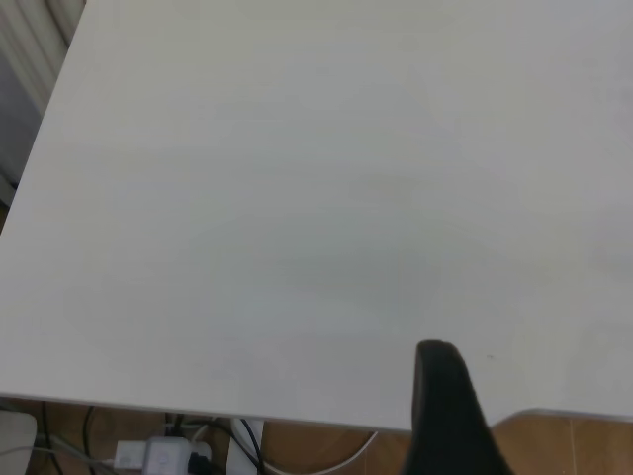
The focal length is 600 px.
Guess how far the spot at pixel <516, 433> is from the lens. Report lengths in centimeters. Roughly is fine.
142 centimeters from the camera.
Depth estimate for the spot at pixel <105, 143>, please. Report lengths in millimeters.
570 millimeters from the camera.
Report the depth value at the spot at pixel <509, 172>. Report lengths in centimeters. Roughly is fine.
Roughly 55 centimeters.
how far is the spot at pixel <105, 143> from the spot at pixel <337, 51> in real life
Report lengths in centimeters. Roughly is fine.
Estimated: 25 centimeters.
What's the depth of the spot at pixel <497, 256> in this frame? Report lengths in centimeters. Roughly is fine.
Around 52 centimeters.
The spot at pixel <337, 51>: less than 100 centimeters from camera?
yep
